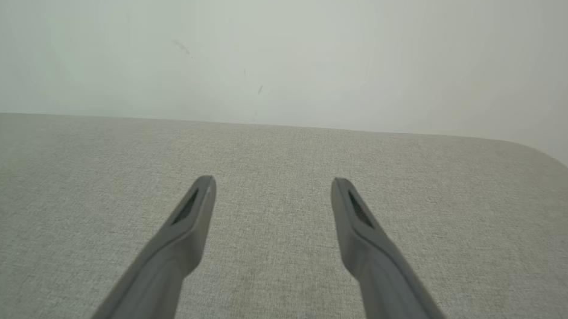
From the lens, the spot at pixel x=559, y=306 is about 0.20 meters away.
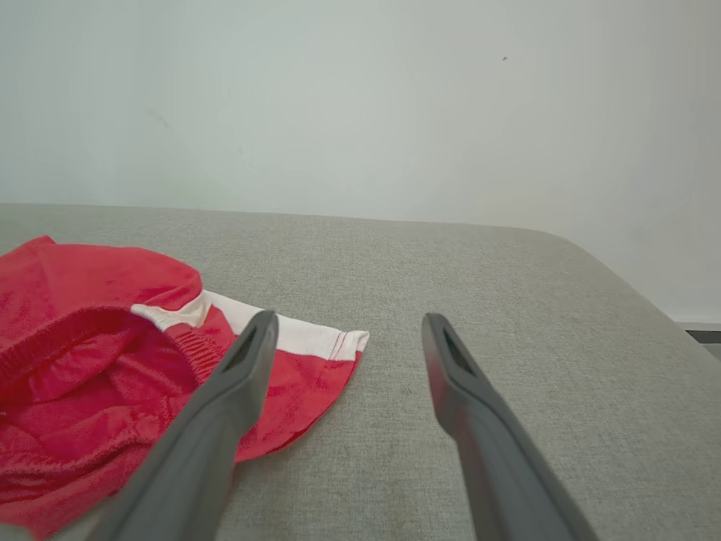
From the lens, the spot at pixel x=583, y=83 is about 0.57 meters away.
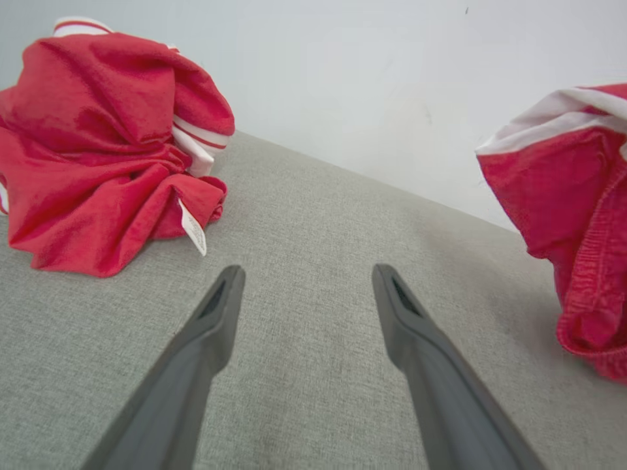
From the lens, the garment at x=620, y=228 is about 0.19 meters away.
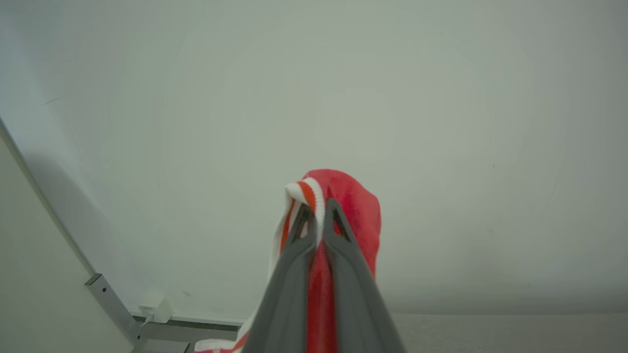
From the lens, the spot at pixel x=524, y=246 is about 0.46 meters away.
